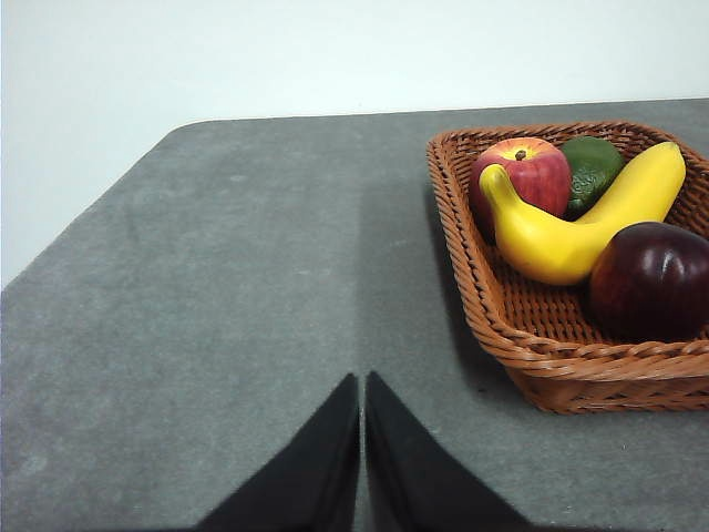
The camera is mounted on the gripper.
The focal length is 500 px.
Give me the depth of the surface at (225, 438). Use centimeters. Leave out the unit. 25.2
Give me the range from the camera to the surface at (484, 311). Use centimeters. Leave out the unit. 23.1
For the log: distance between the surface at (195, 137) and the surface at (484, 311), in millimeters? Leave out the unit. 546
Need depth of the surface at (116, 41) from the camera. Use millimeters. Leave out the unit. 652
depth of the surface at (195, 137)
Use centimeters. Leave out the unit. 66.2
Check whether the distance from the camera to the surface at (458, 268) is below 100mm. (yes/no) No.
